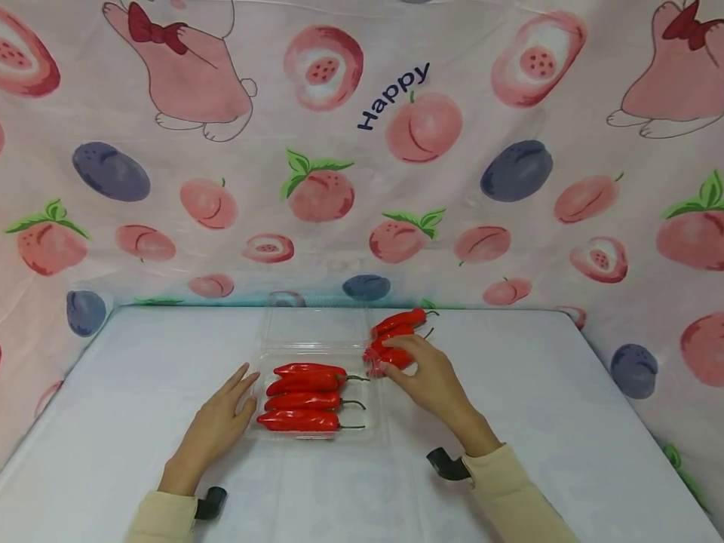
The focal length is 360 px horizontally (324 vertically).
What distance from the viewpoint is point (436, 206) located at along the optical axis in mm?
596

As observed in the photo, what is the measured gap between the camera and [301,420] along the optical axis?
1.844 feet

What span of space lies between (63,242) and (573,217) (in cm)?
87.1

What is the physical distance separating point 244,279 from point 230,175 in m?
0.276

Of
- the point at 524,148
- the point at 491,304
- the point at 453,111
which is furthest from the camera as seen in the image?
the point at 491,304

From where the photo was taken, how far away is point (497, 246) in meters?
0.676

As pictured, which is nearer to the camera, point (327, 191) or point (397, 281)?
point (327, 191)

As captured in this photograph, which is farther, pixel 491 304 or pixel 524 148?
pixel 491 304

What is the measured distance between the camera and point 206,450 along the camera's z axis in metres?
0.456

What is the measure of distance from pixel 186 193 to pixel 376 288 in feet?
1.395

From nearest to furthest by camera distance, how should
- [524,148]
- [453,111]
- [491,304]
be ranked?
[453,111] < [524,148] < [491,304]

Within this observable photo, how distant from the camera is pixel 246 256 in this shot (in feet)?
2.145

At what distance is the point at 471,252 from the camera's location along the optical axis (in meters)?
0.678

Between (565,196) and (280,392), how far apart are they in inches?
23.09

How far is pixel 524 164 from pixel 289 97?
352 millimetres

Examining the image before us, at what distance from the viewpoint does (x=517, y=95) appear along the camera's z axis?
465mm

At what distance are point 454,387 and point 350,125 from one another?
15.98 inches

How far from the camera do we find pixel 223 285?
0.744 meters

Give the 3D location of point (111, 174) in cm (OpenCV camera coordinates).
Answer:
(-36.8, -15.8, 50.5)

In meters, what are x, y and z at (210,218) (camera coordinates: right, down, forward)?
(-0.249, -0.096, 0.576)

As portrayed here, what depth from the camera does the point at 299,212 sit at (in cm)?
58.9

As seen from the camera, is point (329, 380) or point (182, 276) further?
point (182, 276)

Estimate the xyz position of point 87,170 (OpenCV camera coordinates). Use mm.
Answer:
(-401, -164, 497)
